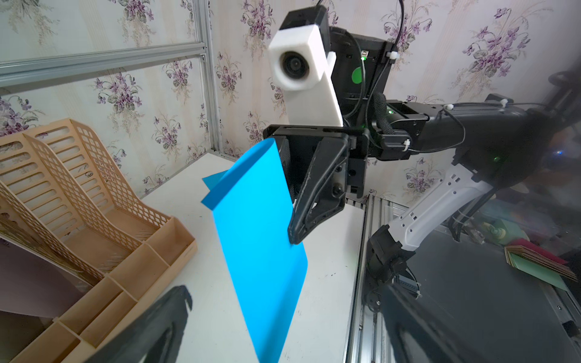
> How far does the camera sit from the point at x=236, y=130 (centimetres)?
93.2 cm.
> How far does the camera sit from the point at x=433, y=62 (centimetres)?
55.9 cm.
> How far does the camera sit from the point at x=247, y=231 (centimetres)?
8.8 cm.
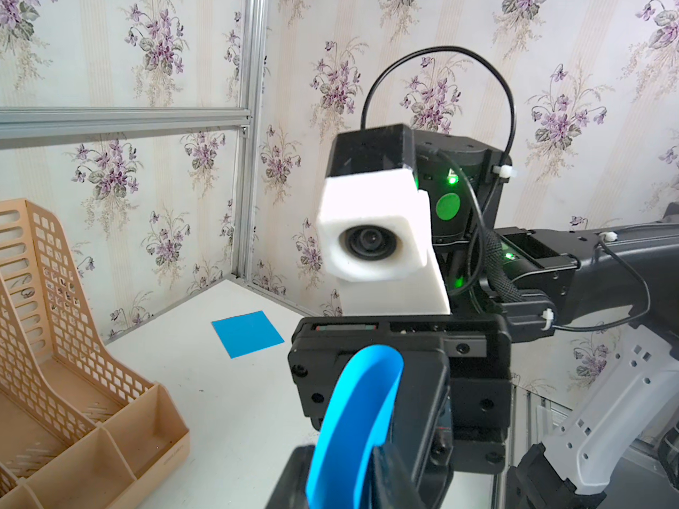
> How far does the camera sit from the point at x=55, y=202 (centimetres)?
58.0 cm.
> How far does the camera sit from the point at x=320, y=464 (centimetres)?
7.7 cm.
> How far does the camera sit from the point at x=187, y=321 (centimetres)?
78.4 cm.
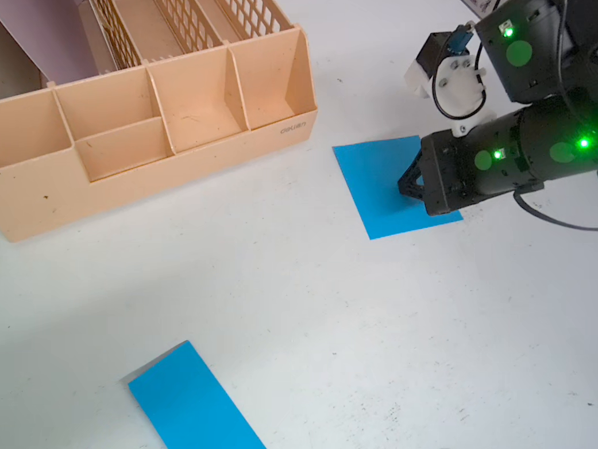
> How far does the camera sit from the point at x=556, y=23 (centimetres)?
25.5 cm.
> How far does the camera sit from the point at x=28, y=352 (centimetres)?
29.3 cm.
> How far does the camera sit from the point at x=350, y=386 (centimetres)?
33.7 cm.
